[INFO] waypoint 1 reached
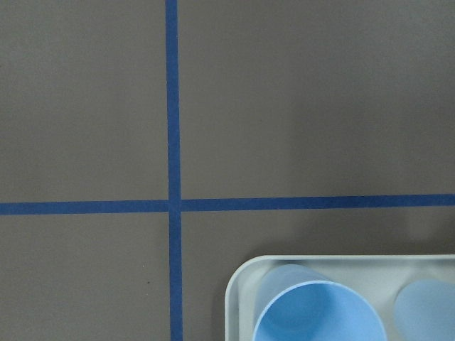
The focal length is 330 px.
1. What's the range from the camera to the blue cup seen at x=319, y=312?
10.2in
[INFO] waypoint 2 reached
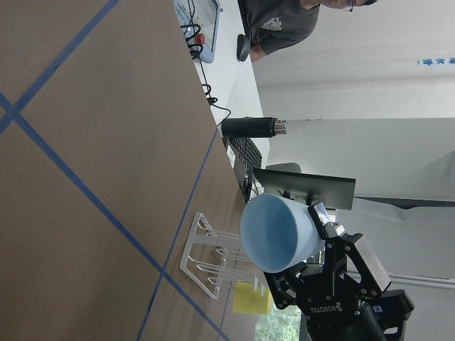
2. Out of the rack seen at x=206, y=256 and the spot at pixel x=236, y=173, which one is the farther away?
the spot at pixel x=236, y=173
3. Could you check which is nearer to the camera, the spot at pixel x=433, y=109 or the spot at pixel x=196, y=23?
the spot at pixel x=196, y=23
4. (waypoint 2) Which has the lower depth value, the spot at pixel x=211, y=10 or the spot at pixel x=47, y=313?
the spot at pixel x=47, y=313
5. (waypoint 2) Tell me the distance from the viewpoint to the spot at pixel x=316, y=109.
96.7in
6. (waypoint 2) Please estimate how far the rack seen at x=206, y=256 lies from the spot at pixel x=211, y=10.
27.9in
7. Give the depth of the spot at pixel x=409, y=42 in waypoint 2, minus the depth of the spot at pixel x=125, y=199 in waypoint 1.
86.8in
